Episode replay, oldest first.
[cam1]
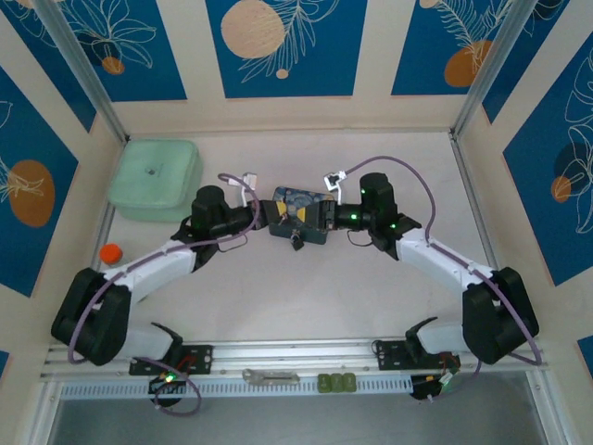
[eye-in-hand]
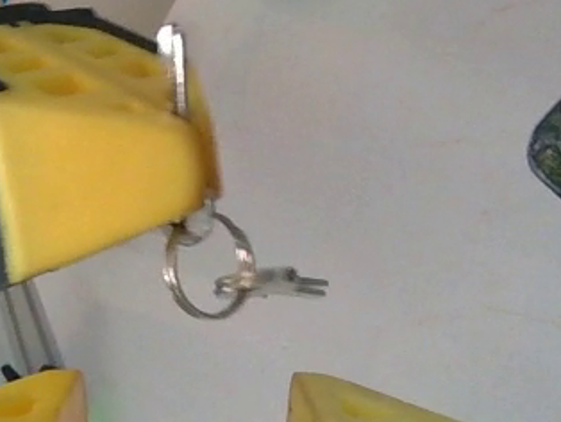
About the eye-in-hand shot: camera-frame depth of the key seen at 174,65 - 5.2 in.
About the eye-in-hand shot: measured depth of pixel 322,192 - 16.5 in.
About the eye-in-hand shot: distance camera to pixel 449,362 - 12.7 in.
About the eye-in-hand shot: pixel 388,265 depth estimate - 14.4 in.
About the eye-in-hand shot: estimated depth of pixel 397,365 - 13.5 in.
